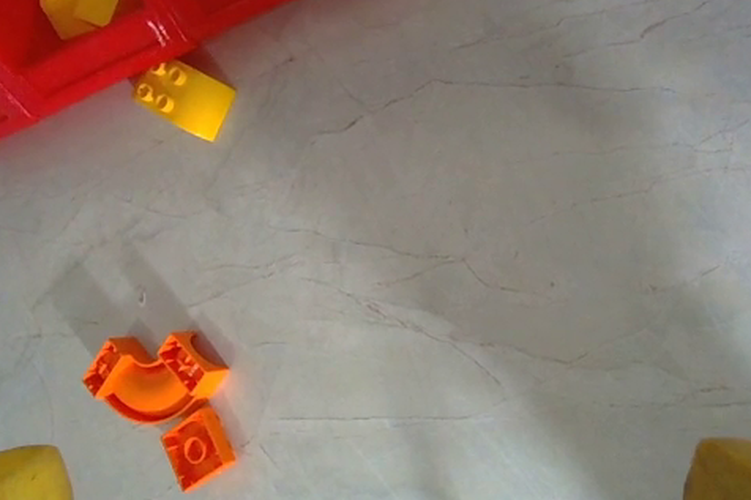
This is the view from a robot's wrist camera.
width of the yellow brick near (179, 92) - 31 mm.
the yellow brick near (179, 92) distance from viewpoint - 335 mm.
length (the yellow brick near (179, 92)) - 53 mm.
